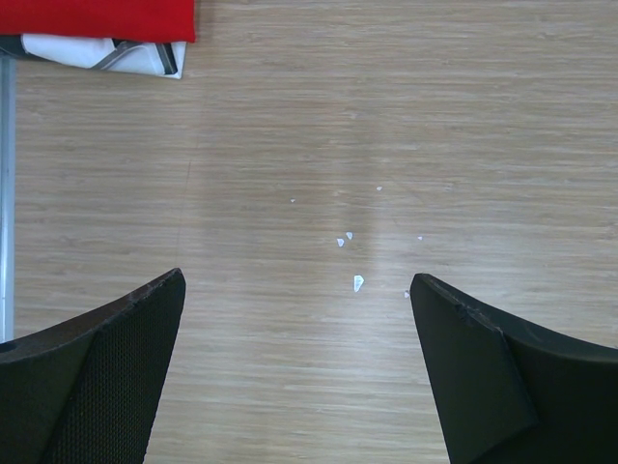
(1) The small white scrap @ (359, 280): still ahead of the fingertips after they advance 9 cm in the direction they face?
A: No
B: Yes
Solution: B
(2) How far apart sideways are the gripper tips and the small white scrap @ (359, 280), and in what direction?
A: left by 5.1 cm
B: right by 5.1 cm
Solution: B
